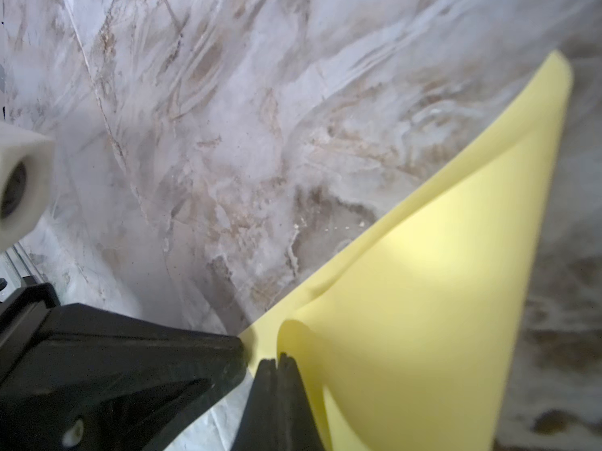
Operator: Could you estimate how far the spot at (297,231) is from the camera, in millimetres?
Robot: 110
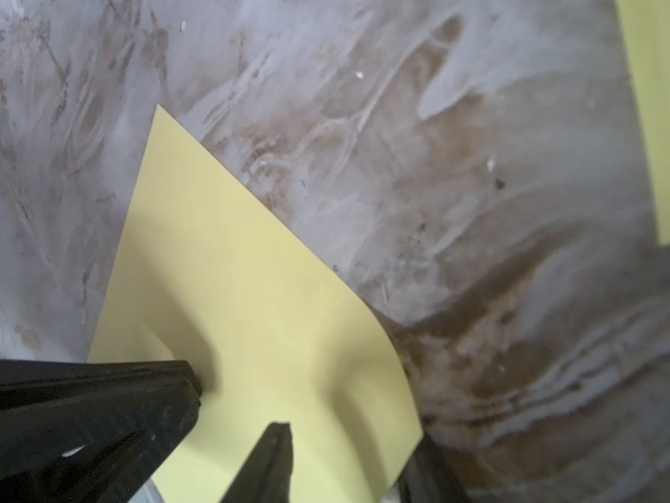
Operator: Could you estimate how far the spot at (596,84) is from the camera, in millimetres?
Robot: 65
